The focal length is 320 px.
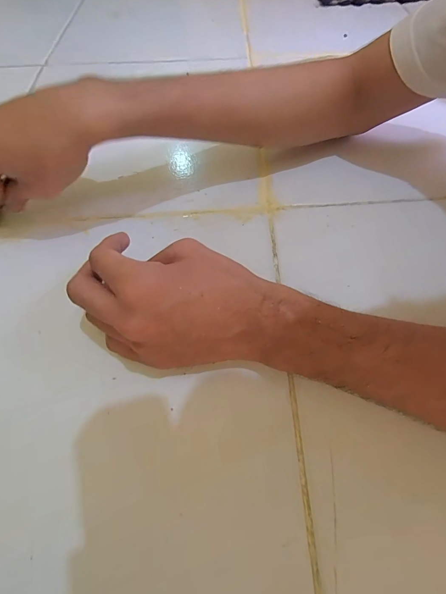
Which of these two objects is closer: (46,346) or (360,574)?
(360,574)

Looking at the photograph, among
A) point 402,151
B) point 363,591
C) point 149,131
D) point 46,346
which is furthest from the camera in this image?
point 402,151

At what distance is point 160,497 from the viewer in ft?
0.800

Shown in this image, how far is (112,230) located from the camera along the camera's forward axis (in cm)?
31.1

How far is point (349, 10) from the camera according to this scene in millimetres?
484

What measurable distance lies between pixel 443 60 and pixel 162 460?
0.372 m

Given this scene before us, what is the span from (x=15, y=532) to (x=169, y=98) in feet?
0.972

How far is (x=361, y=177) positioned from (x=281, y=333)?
0.704 ft

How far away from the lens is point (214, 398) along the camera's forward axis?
11.17 inches

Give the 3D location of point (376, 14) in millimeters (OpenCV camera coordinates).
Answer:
(285, -528, 485)

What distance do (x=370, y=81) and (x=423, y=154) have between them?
0.119 meters

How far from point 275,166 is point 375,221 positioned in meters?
0.122

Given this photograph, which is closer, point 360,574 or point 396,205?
point 360,574

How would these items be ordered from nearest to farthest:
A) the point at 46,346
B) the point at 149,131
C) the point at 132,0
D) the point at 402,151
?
1. the point at 149,131
2. the point at 46,346
3. the point at 402,151
4. the point at 132,0

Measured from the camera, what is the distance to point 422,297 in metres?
0.255

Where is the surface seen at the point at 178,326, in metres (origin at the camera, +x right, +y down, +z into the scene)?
(-0.024, 0.013, 0.203)

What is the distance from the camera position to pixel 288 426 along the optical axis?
0.254m

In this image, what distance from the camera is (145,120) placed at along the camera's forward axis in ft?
0.765

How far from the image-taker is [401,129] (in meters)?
0.333

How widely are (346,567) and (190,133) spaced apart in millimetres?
308

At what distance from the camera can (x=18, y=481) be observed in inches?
9.80

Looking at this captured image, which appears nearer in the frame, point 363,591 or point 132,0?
point 363,591

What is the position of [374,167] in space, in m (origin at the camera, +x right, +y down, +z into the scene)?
(0.166, -0.144, 0.314)
